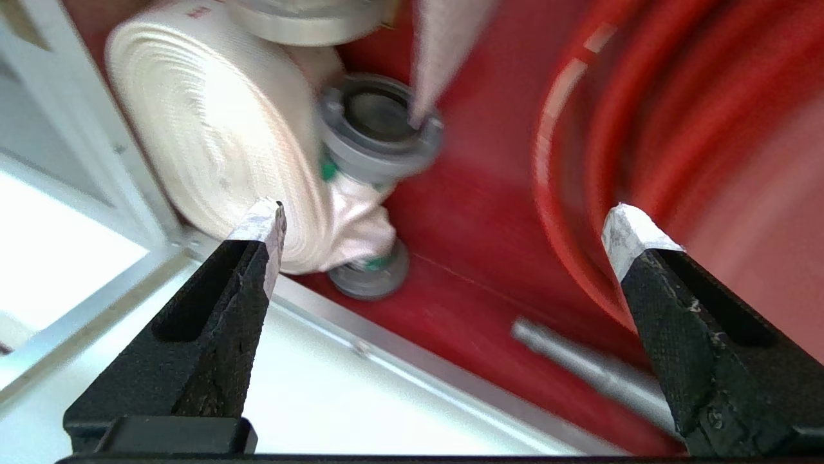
I need the width of the grey round fitting near (382,150). Tell me briefly.
roughly 10.6 cm
